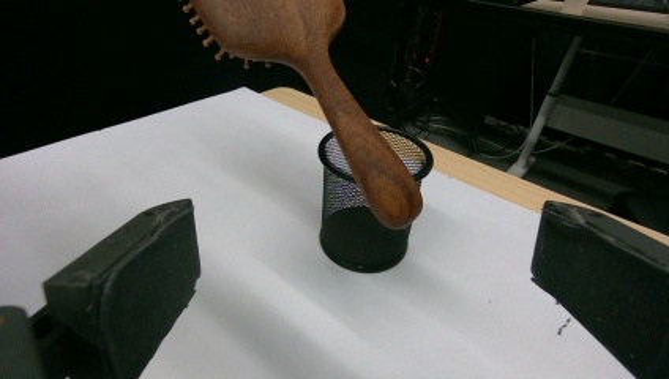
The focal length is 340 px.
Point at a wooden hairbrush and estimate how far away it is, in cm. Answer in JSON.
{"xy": [270, 30], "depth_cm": 17.1}
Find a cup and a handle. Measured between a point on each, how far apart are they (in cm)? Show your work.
Cup: pixel (365, 247), depth ≈ 28.2 cm
Handle: pixel (387, 183), depth ≈ 17.3 cm
Difference across the image ≈ 5.0 cm
Depth difference = 28.2 - 17.3 = 10.9 cm
Total distance = √(difference across the image² + depth difference²) = √(5.0² + 10.9²) = 12.0 cm
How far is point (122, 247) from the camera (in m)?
0.061
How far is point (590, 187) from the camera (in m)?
1.575
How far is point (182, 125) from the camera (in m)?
0.486
